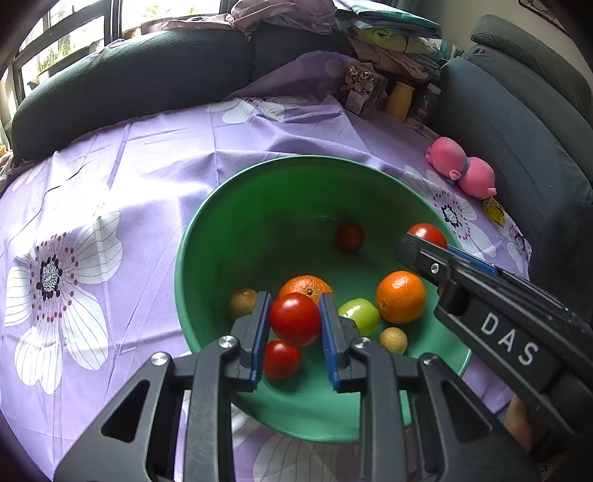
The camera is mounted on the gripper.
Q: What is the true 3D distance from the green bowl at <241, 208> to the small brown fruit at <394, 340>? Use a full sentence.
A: The small brown fruit at <394, 340> lies at a distance from the green bowl at <241, 208> of about 15.6 cm.
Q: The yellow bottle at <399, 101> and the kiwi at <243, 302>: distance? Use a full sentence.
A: Going straight from the yellow bottle at <399, 101> to the kiwi at <243, 302> covers 63.2 cm.
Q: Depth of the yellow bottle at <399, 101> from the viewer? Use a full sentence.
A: The camera is separated from the yellow bottle at <399, 101> by 49.0 cm.
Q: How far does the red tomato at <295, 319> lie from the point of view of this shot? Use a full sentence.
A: In camera coordinates, the red tomato at <295, 319> has a depth of 10.2 cm.
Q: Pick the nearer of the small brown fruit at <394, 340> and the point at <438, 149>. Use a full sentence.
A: Between the point at <438, 149> and the small brown fruit at <394, 340>, the nearer to the camera turns out to be the small brown fruit at <394, 340>.
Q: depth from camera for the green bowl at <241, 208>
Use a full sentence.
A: From the lens, the green bowl at <241, 208> is about 16.8 cm away.
